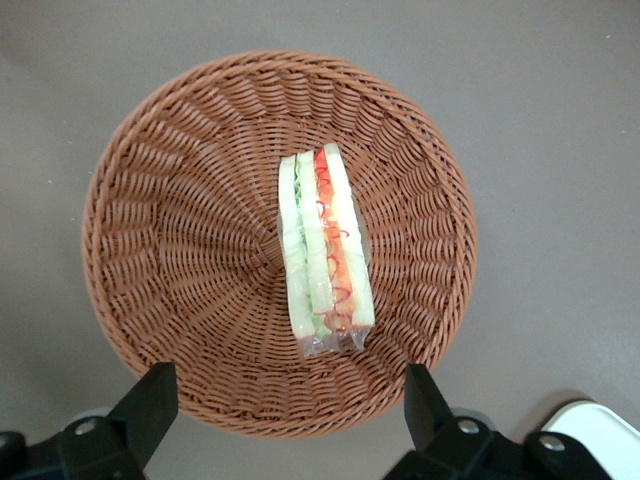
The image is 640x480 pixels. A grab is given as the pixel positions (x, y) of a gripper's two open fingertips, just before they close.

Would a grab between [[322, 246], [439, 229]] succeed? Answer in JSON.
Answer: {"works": false, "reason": "finger_hits_object"}

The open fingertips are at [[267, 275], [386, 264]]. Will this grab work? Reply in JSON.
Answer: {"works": true}

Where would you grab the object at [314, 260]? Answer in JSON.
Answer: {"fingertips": [[268, 272], [383, 257]]}

